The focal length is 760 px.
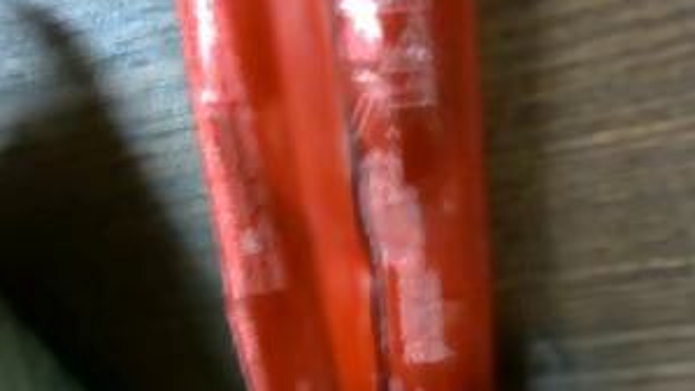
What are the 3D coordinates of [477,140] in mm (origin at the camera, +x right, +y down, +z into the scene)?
(13, -5, 75)

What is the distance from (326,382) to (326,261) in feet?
0.05

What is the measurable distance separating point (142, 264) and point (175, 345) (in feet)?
0.04

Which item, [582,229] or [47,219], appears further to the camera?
[47,219]

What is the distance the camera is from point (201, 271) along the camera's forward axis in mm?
101

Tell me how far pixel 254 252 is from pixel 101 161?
0.108ft

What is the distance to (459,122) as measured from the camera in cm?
7.2

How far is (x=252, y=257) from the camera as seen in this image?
0.256 ft

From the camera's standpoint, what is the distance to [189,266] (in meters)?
0.10

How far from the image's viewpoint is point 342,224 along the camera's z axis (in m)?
0.08

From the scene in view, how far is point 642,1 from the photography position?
0.241ft

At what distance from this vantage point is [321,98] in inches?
2.82

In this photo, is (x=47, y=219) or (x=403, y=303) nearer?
(x=403, y=303)

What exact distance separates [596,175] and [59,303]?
7.6 cm

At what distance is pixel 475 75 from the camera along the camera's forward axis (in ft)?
0.26

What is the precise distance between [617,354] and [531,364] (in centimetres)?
1.0

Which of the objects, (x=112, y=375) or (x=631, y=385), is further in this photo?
(x=112, y=375)

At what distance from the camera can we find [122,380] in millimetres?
112

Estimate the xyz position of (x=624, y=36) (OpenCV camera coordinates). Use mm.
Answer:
(28, -16, 75)

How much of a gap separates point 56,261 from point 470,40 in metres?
0.07

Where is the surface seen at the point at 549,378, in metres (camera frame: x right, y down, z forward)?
(0.025, 0.022, 0.089)
